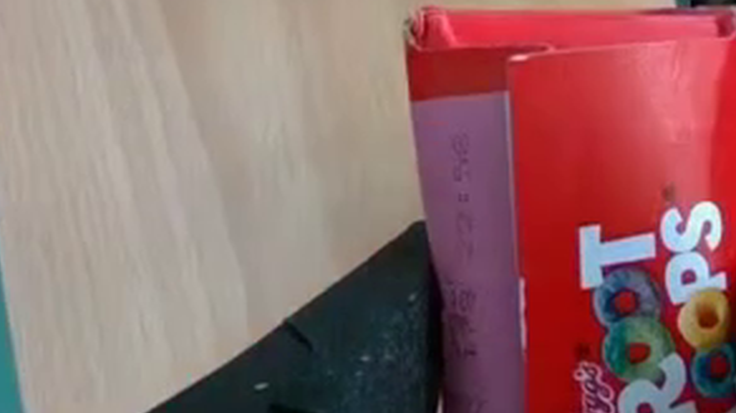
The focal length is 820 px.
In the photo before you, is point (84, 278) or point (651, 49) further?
point (84, 278)

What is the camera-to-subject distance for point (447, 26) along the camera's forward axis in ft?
0.294

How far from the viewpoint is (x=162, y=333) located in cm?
23.5

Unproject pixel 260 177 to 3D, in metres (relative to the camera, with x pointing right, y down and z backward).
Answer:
(-0.028, -0.008, -0.234)

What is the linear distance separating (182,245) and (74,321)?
0.110 feet

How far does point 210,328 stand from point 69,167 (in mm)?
58

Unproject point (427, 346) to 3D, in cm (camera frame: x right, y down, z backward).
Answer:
(0.7, 1.5, -9.1)

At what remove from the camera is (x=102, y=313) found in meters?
0.237

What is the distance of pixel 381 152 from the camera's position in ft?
0.758

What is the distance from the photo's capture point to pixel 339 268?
0.759ft

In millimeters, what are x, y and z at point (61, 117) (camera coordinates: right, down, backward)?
(-81, -25, -240)

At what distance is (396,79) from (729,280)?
0.154 metres

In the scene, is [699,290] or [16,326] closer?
[699,290]

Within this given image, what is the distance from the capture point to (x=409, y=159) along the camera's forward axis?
9.07 inches

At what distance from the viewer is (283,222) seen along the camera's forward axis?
233 millimetres

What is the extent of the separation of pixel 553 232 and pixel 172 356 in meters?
0.168

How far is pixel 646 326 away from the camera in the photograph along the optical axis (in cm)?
8.7

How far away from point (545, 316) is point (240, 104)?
0.163 meters

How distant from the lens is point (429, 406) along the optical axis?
95 millimetres

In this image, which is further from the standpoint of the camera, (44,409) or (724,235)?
(44,409)

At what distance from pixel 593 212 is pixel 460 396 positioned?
2.6 cm
